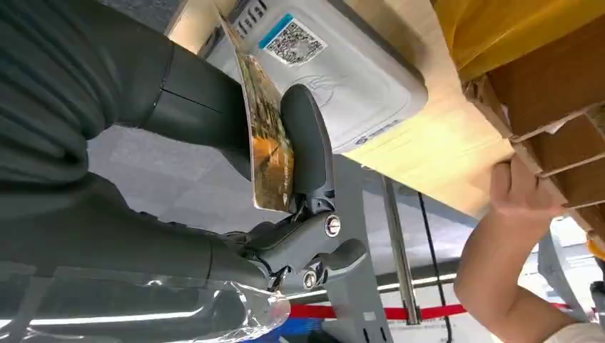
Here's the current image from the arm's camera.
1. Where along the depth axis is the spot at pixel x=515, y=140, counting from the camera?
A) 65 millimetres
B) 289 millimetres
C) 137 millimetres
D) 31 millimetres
C) 137 millimetres
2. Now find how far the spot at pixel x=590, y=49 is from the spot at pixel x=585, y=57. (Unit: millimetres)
4 millimetres
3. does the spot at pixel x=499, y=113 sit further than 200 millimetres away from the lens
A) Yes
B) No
B) No
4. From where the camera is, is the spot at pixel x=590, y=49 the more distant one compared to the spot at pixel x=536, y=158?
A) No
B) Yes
A) No
